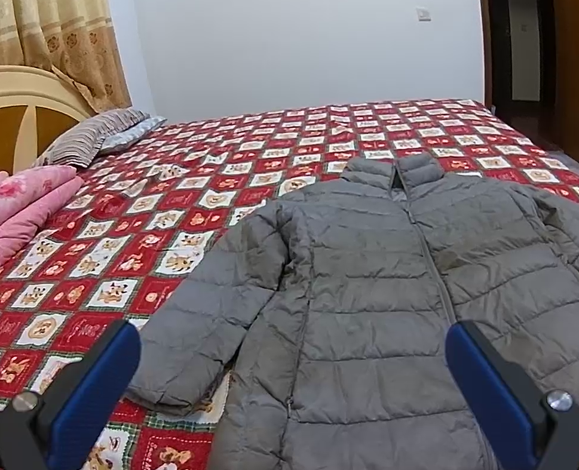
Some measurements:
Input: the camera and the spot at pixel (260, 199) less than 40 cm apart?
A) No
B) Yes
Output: A
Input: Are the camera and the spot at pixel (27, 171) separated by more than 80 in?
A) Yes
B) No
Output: B
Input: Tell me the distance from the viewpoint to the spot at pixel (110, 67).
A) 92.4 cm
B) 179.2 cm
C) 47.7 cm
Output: B
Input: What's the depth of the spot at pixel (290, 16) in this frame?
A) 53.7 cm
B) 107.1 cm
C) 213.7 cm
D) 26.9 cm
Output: C
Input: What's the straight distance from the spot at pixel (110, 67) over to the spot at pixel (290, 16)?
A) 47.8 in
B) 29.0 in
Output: A
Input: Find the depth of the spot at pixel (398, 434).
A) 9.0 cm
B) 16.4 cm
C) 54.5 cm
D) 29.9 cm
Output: D
